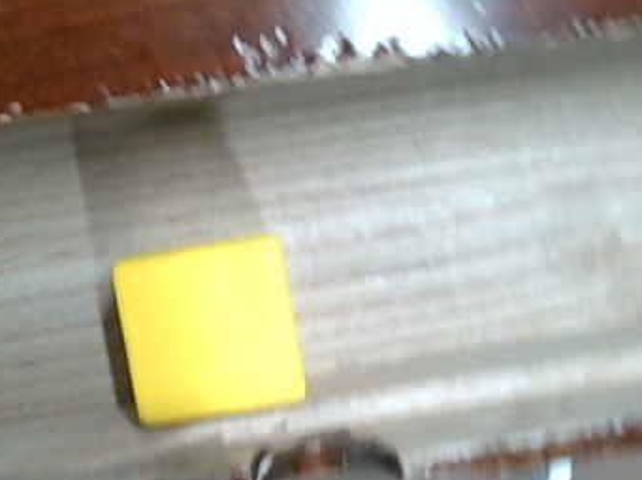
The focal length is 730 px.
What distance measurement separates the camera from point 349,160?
10.21 inches

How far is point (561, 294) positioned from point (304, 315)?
0.092m

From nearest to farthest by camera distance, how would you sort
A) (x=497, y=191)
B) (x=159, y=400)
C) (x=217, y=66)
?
1. (x=217, y=66)
2. (x=159, y=400)
3. (x=497, y=191)

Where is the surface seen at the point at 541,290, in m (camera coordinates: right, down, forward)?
(0.077, 0.018, 0.269)

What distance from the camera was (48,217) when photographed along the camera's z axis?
0.810 feet

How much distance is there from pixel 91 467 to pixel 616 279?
0.192 meters

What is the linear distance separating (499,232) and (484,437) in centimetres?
8.7

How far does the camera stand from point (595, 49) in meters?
0.270

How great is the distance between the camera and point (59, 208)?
0.247 meters

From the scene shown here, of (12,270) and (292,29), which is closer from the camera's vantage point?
(292,29)

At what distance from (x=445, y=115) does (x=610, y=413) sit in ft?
0.370

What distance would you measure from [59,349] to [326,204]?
4.23 inches

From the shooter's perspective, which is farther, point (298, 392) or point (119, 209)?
point (119, 209)

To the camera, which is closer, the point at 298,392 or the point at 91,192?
the point at 298,392

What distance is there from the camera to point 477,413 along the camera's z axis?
22.0cm

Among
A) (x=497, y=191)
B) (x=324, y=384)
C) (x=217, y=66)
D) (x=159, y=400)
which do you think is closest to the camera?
(x=217, y=66)

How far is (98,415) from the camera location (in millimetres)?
240

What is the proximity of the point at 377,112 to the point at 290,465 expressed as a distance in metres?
0.126

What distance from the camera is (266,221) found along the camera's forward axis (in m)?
0.256

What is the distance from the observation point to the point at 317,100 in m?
0.258

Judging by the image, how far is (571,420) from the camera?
20.5 cm

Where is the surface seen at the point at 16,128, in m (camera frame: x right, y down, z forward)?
(-0.106, -0.039, 0.245)

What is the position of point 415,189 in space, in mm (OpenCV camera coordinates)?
(32, -17, 262)
